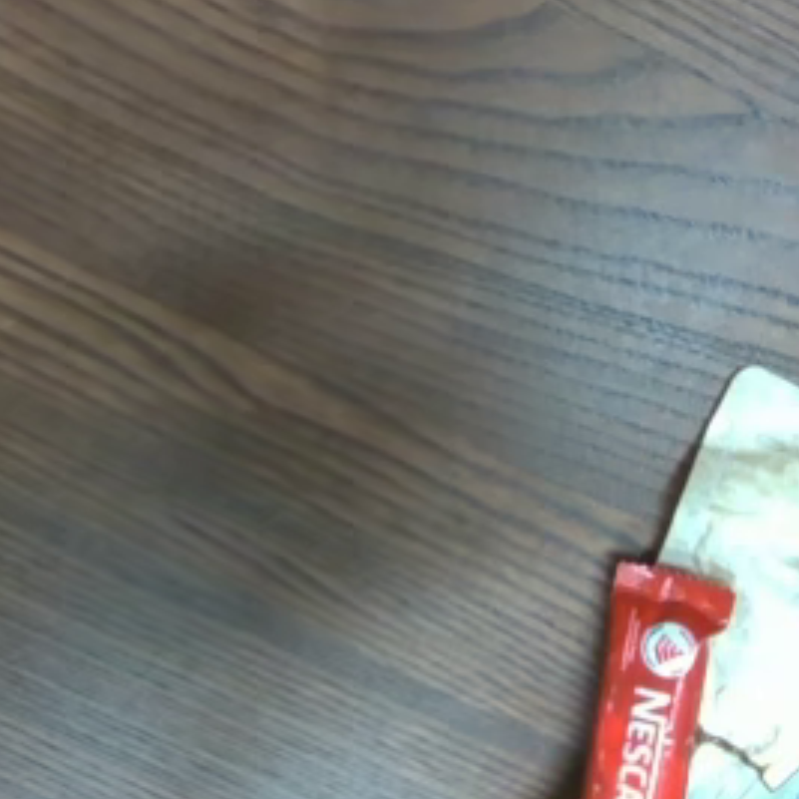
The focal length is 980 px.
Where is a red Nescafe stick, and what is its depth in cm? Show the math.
Pixel: (671, 608)
Opposite edges: (591, 761), (685, 777)
Apparent size = √((685 - 591)² + (777 - 761)²) = 95 px
Physical size ≈ 2.7 cm
Distance from the camera = focal length · physical size / apparent size = 980 · 2.7 / 95 = 27.9 cm
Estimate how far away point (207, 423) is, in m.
0.280
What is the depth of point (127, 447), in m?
0.281
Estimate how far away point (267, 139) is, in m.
0.268
